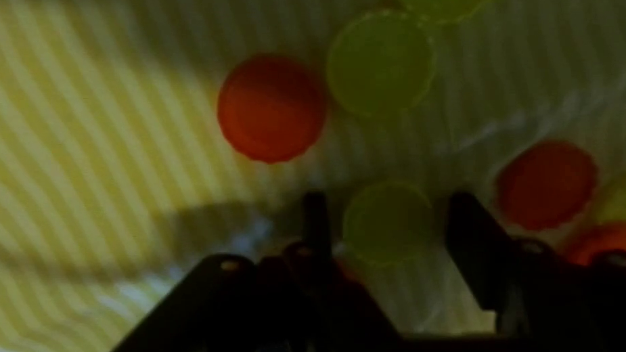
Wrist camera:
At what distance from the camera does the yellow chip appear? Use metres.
0.162 m
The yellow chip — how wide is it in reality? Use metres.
0.031 m
